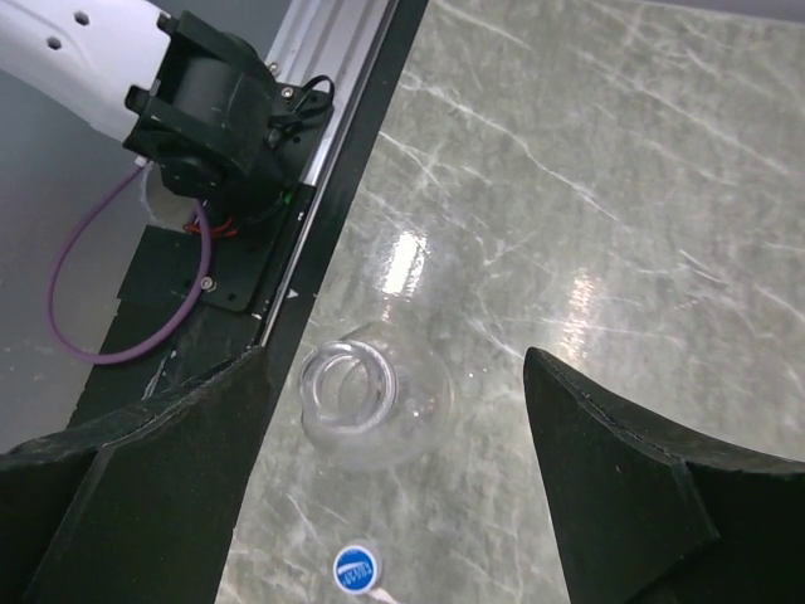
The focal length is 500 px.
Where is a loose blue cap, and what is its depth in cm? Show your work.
Position in the image: (355, 568)
Edges: (333, 570), (380, 570)
Apparent size = 380 - 333 = 47 px
Actual size ≈ 3.1 cm
Depth = focal length · actual size / apparent size = 500 · 3.1 / 47 = 33.0 cm
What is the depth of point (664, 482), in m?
0.064
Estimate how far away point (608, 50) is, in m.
0.410
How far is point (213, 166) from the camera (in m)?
0.299
